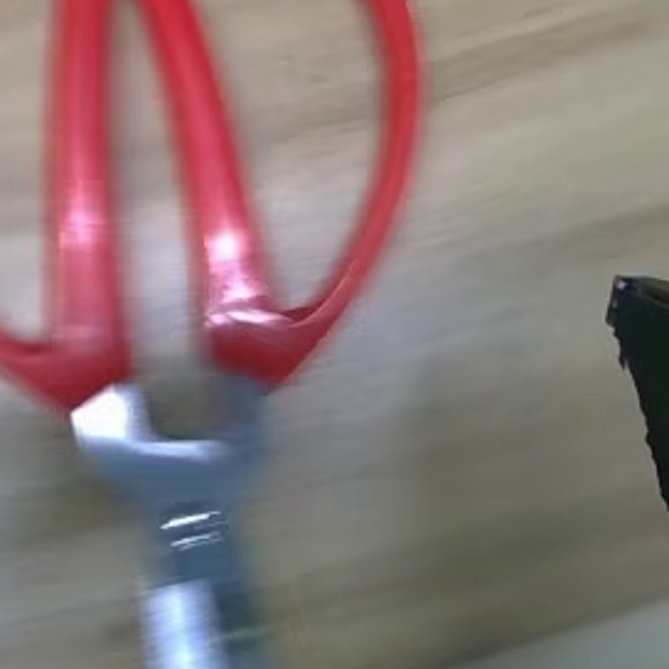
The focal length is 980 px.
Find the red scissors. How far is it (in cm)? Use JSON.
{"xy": [185, 483], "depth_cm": 14.4}
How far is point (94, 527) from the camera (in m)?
0.144
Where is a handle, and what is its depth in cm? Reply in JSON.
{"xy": [261, 340], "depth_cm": 14.5}
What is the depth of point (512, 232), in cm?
15.4
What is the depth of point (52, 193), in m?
0.153
